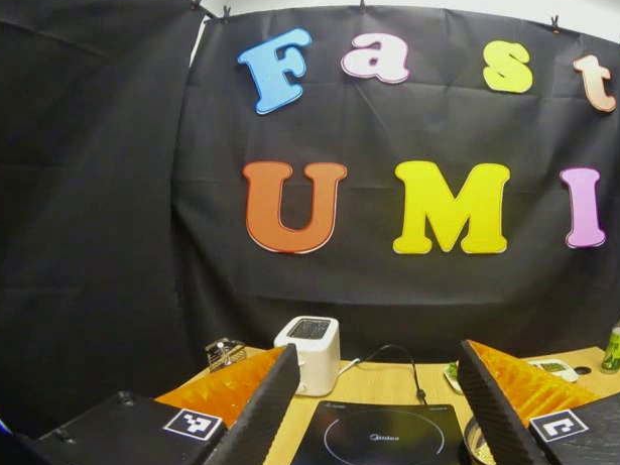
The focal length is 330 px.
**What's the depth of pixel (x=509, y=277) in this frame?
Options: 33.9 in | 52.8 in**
33.9 in

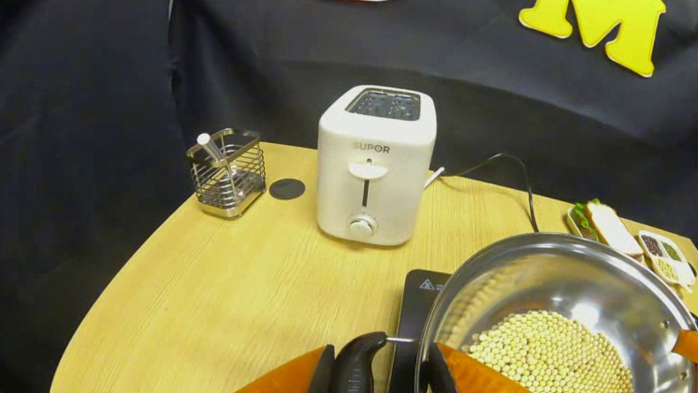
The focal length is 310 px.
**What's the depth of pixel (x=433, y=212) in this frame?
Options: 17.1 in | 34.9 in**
17.1 in

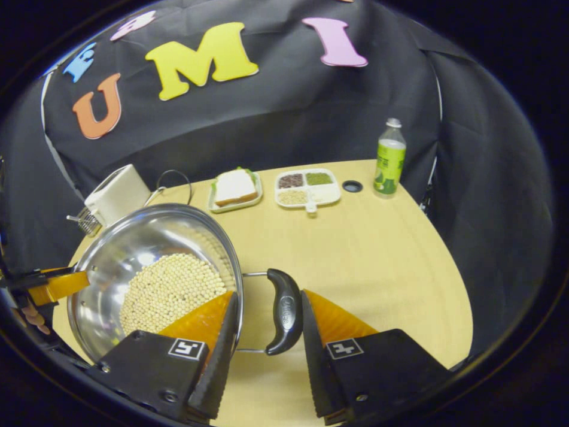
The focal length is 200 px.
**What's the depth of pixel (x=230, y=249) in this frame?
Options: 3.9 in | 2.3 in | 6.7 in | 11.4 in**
6.7 in

